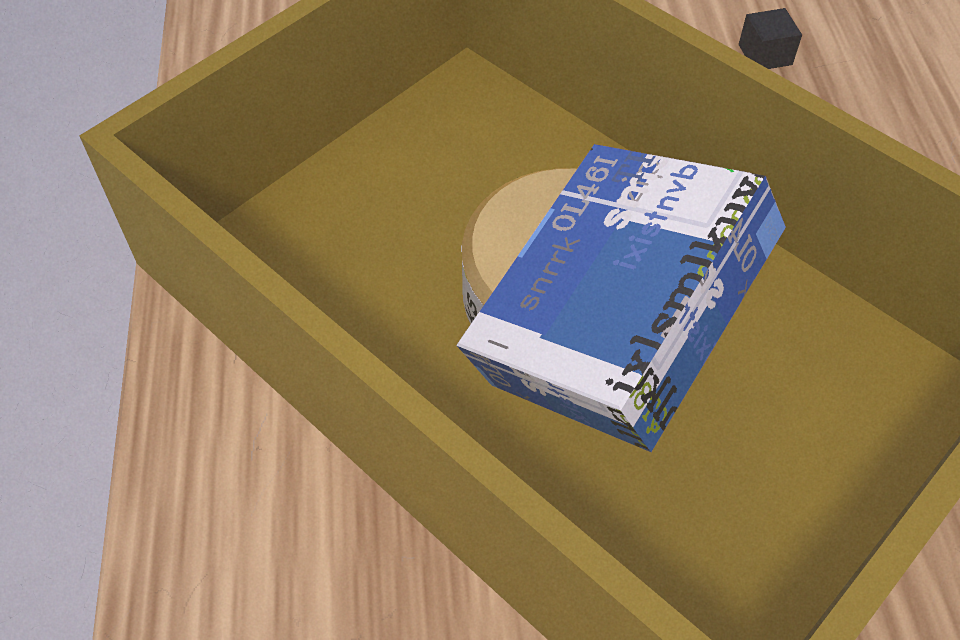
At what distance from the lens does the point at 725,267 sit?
0.314m

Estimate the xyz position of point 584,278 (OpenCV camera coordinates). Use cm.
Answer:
(3.4, -1.3, 32.7)

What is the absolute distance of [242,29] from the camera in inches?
20.20

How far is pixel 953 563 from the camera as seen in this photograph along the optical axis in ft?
1.153

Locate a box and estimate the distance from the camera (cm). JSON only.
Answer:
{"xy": [625, 289], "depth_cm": 31.7}

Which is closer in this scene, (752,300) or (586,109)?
(752,300)

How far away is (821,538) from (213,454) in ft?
0.723

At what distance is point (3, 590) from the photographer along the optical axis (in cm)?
103.7

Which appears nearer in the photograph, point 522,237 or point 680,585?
point 680,585

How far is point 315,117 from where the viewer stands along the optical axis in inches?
17.52

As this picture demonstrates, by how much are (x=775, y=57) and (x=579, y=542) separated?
1.002 ft

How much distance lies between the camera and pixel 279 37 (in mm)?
400

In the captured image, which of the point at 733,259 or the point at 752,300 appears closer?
the point at 733,259

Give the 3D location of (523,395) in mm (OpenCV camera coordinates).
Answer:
(15, 25, 342)

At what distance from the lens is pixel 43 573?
3.437 ft

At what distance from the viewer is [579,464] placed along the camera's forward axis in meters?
0.370

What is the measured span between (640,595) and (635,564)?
0.082 m

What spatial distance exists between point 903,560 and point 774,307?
0.503ft
